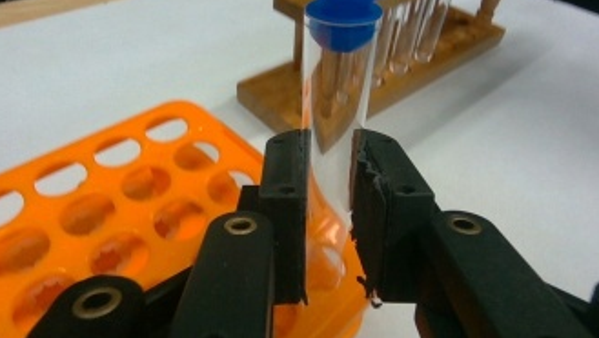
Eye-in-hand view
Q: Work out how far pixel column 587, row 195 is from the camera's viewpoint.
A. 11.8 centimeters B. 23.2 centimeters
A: B
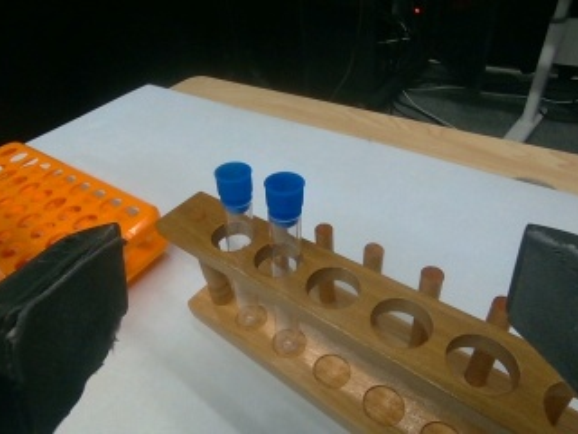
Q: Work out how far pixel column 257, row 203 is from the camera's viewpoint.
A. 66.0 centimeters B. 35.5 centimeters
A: B
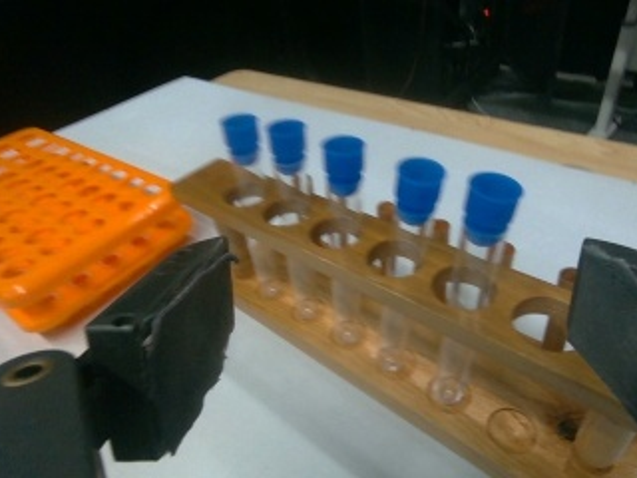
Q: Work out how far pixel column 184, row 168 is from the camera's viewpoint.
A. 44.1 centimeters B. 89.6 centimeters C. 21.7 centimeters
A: A
